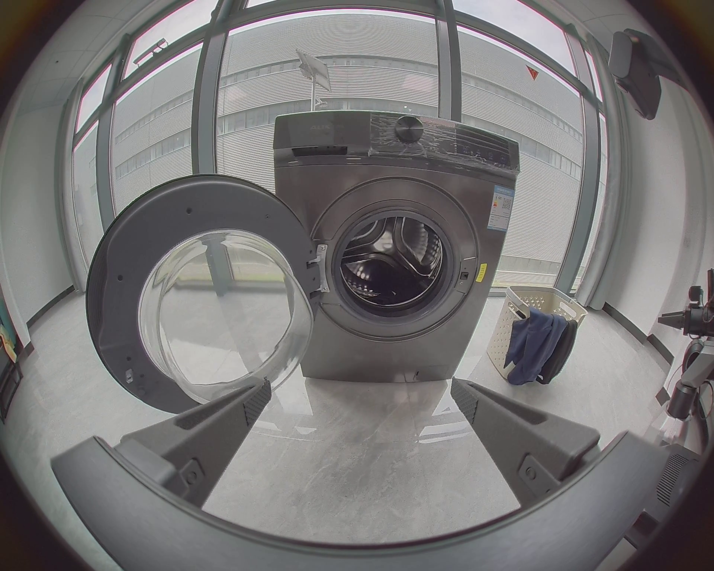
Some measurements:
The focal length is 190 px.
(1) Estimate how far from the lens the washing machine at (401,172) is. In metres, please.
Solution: It's roughly 0.379 m from the lens.
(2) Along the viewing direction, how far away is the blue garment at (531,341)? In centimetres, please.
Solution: Its depth is about 52.0 cm.
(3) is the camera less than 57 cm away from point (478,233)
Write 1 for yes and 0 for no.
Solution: 1
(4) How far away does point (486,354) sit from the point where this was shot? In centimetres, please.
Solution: Maybe 82.4 cm.
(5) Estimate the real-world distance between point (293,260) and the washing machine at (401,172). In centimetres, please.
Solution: Estimated: 29.7 cm.
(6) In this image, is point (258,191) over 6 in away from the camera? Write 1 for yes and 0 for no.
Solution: 1
